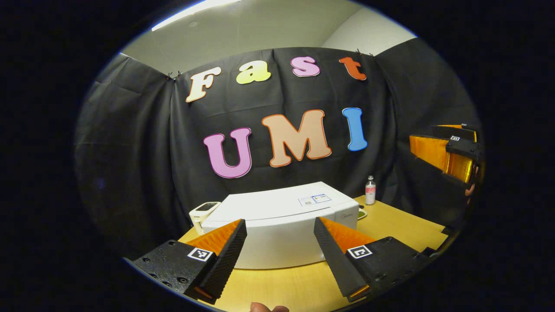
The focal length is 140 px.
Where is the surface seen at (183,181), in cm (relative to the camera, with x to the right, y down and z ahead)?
(-60.3, 17.0, 73.2)

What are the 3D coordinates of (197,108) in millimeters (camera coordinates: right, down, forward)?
(-513, -363, 735)

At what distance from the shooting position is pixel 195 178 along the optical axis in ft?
2.44

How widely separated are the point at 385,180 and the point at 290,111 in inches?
32.30

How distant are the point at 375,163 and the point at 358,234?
815mm

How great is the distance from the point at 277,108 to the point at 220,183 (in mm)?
598

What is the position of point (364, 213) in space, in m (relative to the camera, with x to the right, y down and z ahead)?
(0.417, 0.300, 0.522)

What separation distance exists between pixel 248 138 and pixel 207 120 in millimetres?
304

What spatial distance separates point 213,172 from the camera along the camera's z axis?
757mm

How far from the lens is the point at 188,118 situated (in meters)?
0.73

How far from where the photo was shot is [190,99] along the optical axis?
0.74 metres

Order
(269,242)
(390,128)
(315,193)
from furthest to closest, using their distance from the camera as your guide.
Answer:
(390,128) > (315,193) > (269,242)

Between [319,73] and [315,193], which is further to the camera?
[319,73]

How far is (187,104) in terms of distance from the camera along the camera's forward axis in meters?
0.73

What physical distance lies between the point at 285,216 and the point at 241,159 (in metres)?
0.53

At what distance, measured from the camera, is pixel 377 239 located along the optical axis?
1.039 feet

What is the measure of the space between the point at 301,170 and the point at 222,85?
80.0cm

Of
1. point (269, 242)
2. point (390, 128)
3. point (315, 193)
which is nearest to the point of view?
point (269, 242)

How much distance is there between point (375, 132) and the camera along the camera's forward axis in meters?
0.70

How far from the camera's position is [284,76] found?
2.404 ft

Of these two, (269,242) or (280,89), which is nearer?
(269,242)

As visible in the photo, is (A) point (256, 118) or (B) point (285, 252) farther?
(A) point (256, 118)

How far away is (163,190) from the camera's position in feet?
2.04
